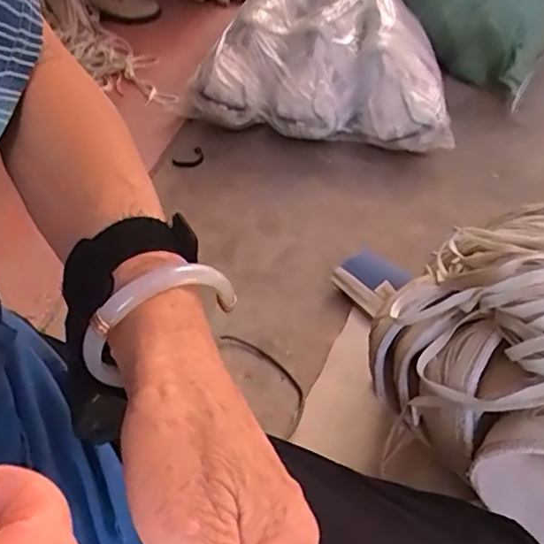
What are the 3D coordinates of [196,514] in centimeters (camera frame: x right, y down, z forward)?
(-2.3, 7.3, 17.8)

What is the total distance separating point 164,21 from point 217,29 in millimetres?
164

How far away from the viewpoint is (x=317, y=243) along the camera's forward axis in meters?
0.970

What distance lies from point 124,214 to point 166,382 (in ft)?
0.279

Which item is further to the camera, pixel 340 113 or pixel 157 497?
pixel 340 113

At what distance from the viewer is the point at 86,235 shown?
25.8cm

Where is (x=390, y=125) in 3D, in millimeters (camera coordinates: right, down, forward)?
(229, -284, 1137)

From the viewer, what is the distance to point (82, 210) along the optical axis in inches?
10.23

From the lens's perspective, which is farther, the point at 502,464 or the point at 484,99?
the point at 484,99

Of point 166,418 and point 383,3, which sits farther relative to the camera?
point 383,3

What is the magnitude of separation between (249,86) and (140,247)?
94.9cm

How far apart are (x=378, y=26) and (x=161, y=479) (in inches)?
44.68

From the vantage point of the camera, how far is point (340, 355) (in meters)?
0.915

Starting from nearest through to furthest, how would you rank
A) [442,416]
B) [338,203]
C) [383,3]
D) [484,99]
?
[442,416] → [338,203] → [383,3] → [484,99]

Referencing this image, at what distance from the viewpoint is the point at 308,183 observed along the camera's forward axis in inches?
42.30

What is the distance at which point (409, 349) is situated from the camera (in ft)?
1.651

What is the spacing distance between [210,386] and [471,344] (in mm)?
297

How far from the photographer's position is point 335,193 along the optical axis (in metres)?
1.055

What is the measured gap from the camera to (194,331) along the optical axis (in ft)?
0.721

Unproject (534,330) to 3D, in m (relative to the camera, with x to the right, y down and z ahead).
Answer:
(0.166, 0.037, 0.380)

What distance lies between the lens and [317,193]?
1066mm

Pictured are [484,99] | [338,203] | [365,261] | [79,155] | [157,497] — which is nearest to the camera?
[157,497]

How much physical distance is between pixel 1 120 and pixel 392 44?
42.13 inches
